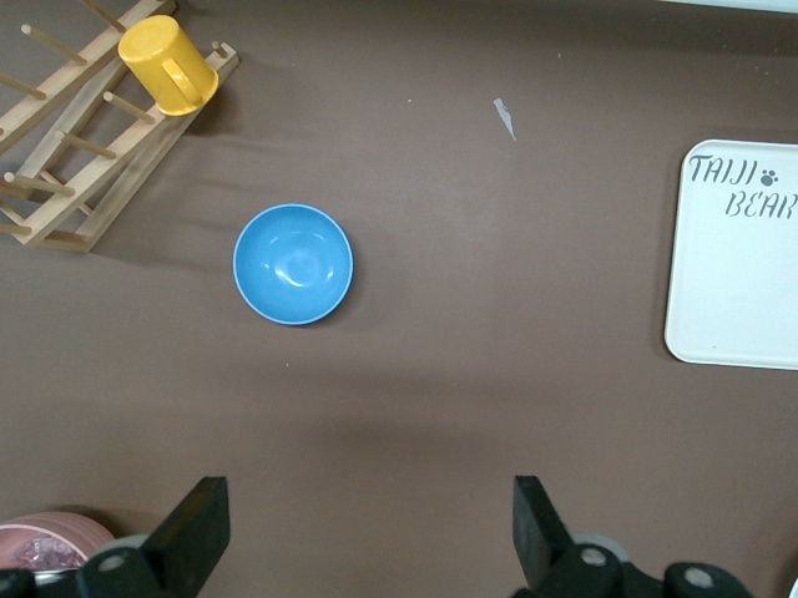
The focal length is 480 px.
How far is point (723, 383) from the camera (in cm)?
58.4
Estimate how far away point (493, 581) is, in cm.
60.4
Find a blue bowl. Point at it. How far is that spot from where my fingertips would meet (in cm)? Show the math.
Where the fingertips would meet: at (372, 486), depth ≈ 16.4 cm
Blue bowl: at (292, 258), depth ≈ 57.6 cm
Ahead = object depth - fingertip depth = 57.6 - 16.4 = 41.2 cm
Right of the fingertips ≈ -12.1 cm
Down from the fingertips ≈ -11.7 cm
Distance = √(ahead² + right² + down²) = √(41.2² + (-12.1)² + (-11.7)²) = 44.5 cm
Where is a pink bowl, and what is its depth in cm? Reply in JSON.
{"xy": [81, 532], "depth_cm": 55.3}
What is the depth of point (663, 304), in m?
0.582
